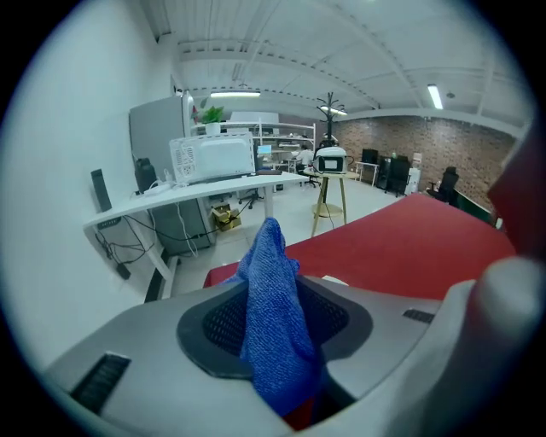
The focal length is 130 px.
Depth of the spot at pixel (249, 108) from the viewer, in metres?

The camera sees the spot at pixel (249, 108) at a depth of 3.519 metres.

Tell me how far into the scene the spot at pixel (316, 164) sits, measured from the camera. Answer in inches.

The camera sees the spot at pixel (316, 164) at a depth of 46.7 inches.

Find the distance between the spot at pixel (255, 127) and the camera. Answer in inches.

Looking through the camera, the spot at pixel (255, 127) is about 133.2 inches away.

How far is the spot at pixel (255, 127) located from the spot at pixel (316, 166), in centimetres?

The real-world distance between the spot at pixel (255, 127) and the spot at pixel (316, 166) is approximately 322.4 centimetres.

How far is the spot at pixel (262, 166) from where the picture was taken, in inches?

Seen from the camera, the spot at pixel (262, 166) lies at a depth of 82.7 inches.

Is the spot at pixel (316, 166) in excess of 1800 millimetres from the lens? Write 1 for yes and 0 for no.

0

